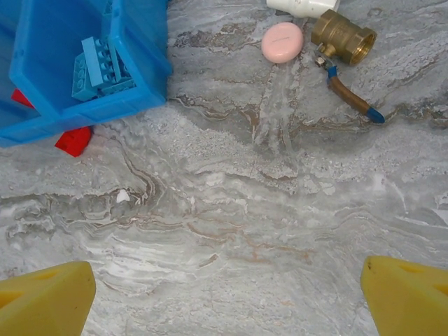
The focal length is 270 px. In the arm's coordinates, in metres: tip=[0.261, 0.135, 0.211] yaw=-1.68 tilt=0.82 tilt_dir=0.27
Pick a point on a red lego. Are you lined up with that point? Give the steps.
Red lego: pixel (73, 141)
Spot straight below the gripper: (302, 259)
Gap right in the picture ≈ -0.296 m
Gap up in the picture ≈ 0.162 m
Picture right, in the arm's axes = (cos(yaw), sin(yaw)) = (cos(-1.68), sin(-1.68)) = (-0.109, -0.994)
Picture up, in the arm's axes = (-sin(yaw), cos(yaw)) = (0.994, -0.109)
Move = gap right * picture right + gap up * picture up = -0.296 * (-0.109, -0.994) + 0.162 * (0.994, -0.109) = (0.193, 0.277) m
New position = tip + move = (0.261, 0.135) + (0.193, 0.277) = (0.454, 0.412) m
Distance to move = sqrt(0.193^2 + 0.277^2) = 0.338 m
Lined up (within 0.02 m)? 0.338 >= 0.02, so no
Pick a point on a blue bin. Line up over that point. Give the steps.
Blue bin: pixel (52, 29)
Spot straight below the gripper: (302, 259)
Gap right in the picture ≈ -0.288 m
Gap up in the picture ≈ 0.299 m
Picture right, in the arm's axes = (cos(yaw), sin(yaw)) = (cos(-1.68), sin(-1.68)) = (-0.109, -0.994)
Picture up, in the arm's axes = (-sin(yaw), cos(yaw)) = (0.994, -0.109)
Move = gap right * picture right + gap up * picture up = -0.288 * (-0.109, -0.994) + 0.299 * (0.994, -0.109) = (0.329, 0.254) m
New position = tip + move = (0.261, 0.135) + (0.329, 0.254) = (0.590, 0.389) m
Distance to move = sqrt(0.329^2 + 0.254^2) = 0.416 m
Already lined up (within 0.02 m)? 0.416 >= 0.02, so no
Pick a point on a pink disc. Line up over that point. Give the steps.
Pink disc: pixel (282, 42)
Spot straight below the gripper: (302, 259)
Gap right in the picture ≈ 0.005 m (as if seen from straight overhead; perspective puts the point's pixel left of the landing spot)
Gap up in the picture ≈ 0.238 m
Picture right, in the arm's axes = (cos(yaw), sin(yaw)) = (cos(-1.68), sin(-1.68)) = (-0.109, -0.994)
Picture up, in the arm's axes = (-sin(yaw), cos(yaw)) = (0.994, -0.109)
Move = gap right * picture right + gap up * picture up = 0.005 * (-0.109, -0.994) + 0.238 * (0.994, -0.109) = (0.236, -0.031) m
New position = tip + move = (0.261, 0.135) + (0.236, -0.031) = (0.497, 0.104) m
Distance to move = sqrt(0.236^2 + (-0.031)^2) = 0.238 m
Already lined up (within 0.02 m)? 0.238 >= 0.02, so no
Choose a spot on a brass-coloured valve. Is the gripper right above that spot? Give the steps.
Brass-coloured valve: pixel (343, 38)
Spot straight below the gripper: (302, 259)
Gap right in the picture ≈ 0.066 m
Gap up in the picture ≈ 0.212 m
Picture right, in the arm's axes = (cos(yaw), sin(yaw)) = (cos(-1.68), sin(-1.68)) = (-0.109, -0.994)
Picture up, in the arm's axes = (-sin(yaw), cos(yaw)) = (0.994, -0.109)
Move = gap right * picture right + gap up * picture up = 0.066 * (-0.109, -0.994) + 0.212 * (0.994, -0.109) = (0.204, -0.089) m
New position = tip + move = (0.261, 0.135) + (0.204, -0.089) = (0.465, 0.046) m
Distance to move = sqrt(0.204^2 + (-0.089)^2) = 0.223 m
Lined up (within 0.02 m)? 0.223 >= 0.02, so no
